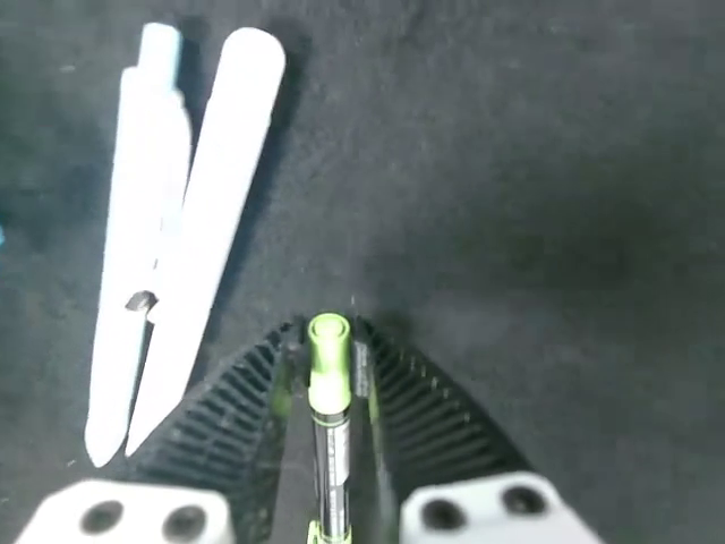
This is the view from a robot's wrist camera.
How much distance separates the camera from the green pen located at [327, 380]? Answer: About 12.9cm.
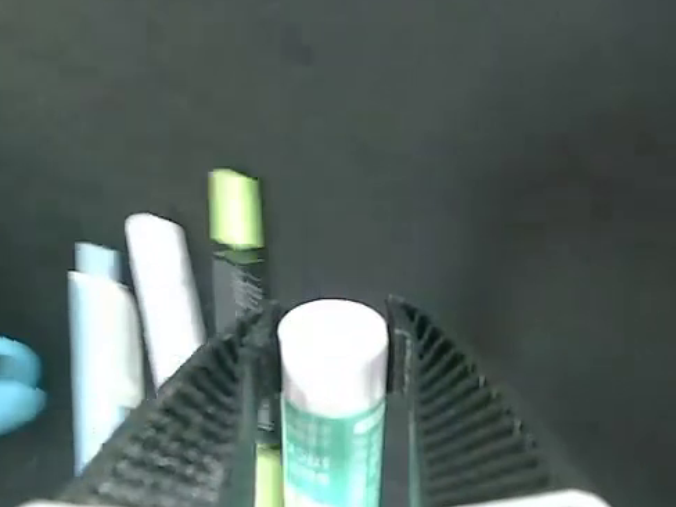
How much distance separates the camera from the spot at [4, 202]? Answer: About 23.8cm.
